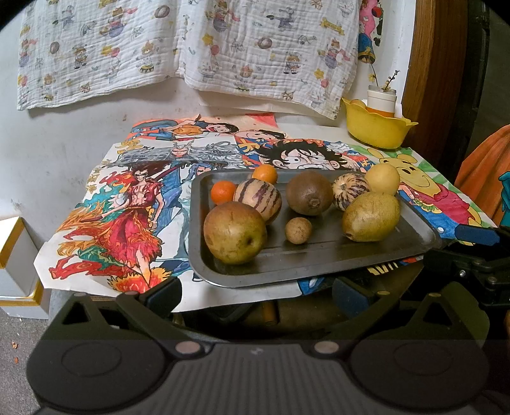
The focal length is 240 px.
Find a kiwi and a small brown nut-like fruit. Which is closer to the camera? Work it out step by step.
Kiwi: pixel (309, 192), depth ≈ 25.5 cm
Small brown nut-like fruit: pixel (298, 230), depth ≈ 22.8 cm
Depths: 22.8 < 25.5
Closer: small brown nut-like fruit
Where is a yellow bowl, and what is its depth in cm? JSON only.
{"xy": [376, 127], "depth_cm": 50.5}
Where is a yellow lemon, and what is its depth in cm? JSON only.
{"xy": [382, 178], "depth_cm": 30.1}
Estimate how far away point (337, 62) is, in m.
0.50
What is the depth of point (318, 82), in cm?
53.8
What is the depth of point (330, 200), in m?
0.27
